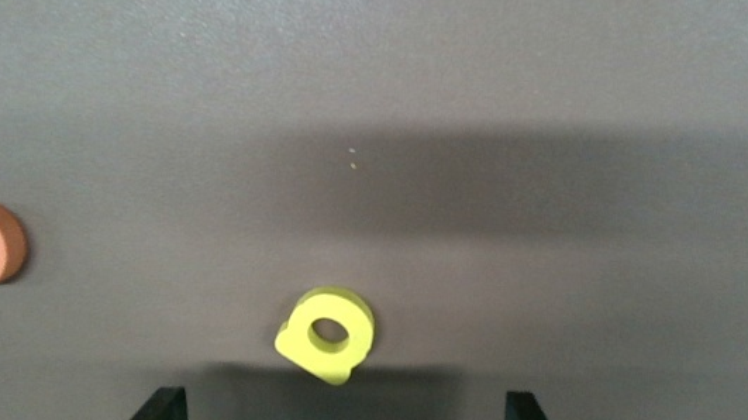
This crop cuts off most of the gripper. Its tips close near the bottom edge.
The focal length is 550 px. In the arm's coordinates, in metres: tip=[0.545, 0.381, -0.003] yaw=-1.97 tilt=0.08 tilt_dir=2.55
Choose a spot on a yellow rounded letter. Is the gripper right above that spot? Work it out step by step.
Yellow rounded letter: pixel (303, 344)
Where the gripper would land: (351, 399)
Gap right in the picture ≈ -0.013 m
Gap up in the picture ≈ 0.023 m
Picture right, in the arm's axes = (cos(yaw), sin(yaw)) = (cos(-1.97), sin(-1.97)) = (-0.389, -0.921)
Picture up, in the arm's axes = (-sin(yaw), cos(yaw)) = (0.921, -0.389)
Move = gap right × picture right + gap up × picture up = -0.013 × (-0.389, -0.921) + 0.023 × (0.921, -0.389) = (0.026, 0.003) m
New position = tip + move = (0.545, 0.381) + (0.026, 0.003) = (0.571, 0.384) m
Distance to move = √(0.026² + 0.003²) = 0.026 m
Lined up (within 0.02 m)? 0.026 ≥ 0.02, so no
